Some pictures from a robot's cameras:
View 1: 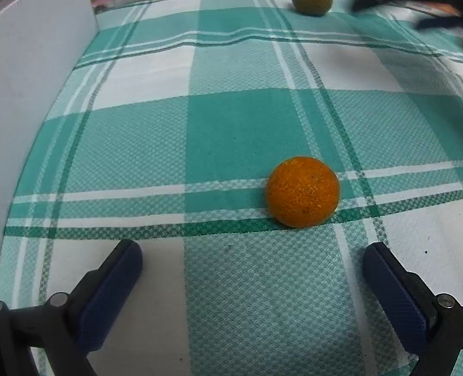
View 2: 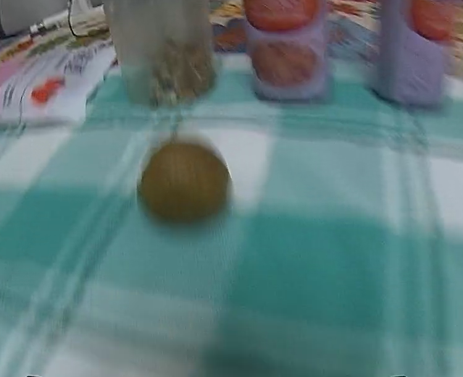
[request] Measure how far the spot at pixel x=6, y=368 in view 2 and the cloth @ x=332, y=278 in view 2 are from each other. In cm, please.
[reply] roughly 16.5 cm
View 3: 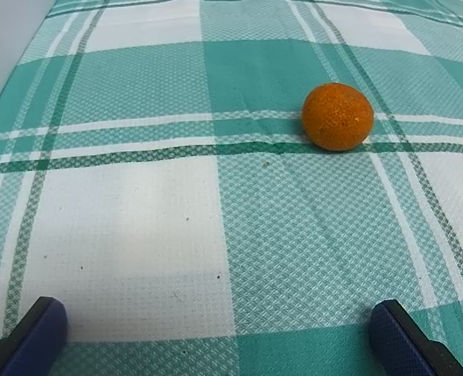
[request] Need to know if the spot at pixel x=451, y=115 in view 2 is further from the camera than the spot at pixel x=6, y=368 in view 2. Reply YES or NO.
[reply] YES
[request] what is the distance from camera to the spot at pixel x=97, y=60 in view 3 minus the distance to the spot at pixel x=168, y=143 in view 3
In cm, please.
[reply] roughly 4.4 cm
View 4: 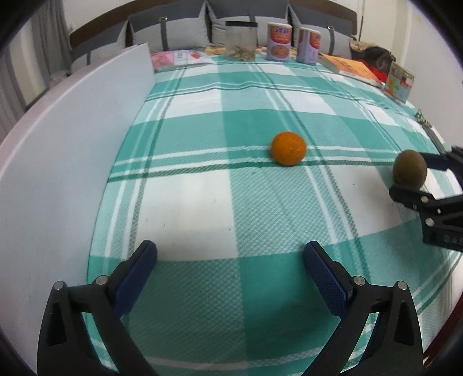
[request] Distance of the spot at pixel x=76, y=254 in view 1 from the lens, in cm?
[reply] roughly 11.6 cm
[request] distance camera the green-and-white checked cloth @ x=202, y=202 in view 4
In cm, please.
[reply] roughly 13.6 cm
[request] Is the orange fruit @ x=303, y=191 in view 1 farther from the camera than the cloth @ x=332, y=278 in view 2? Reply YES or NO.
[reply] NO
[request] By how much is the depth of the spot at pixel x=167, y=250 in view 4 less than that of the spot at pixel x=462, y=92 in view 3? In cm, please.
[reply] 8.7 cm
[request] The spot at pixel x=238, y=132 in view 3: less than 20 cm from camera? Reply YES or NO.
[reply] YES
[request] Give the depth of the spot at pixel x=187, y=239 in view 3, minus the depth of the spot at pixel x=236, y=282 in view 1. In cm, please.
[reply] 2.1 cm
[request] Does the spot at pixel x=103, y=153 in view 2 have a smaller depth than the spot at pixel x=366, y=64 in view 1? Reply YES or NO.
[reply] NO
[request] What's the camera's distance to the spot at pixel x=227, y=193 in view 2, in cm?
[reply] roughly 19.8 cm
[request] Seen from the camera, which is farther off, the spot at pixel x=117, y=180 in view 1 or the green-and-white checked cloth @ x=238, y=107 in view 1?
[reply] the green-and-white checked cloth @ x=238, y=107 in view 1
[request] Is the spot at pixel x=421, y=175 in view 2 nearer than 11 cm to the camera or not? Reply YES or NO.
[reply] NO
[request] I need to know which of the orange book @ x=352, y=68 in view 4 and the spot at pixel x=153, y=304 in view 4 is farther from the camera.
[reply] the orange book @ x=352, y=68 in view 4
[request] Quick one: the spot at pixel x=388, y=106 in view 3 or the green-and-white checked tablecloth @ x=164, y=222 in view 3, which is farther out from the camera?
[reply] the spot at pixel x=388, y=106 in view 3
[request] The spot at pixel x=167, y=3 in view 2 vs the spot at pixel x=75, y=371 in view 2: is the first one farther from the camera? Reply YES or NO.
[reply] YES
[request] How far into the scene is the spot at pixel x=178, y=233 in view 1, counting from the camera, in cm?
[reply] roughly 12.0 cm
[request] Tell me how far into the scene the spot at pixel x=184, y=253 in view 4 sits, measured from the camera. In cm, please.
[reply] roughly 11.3 cm
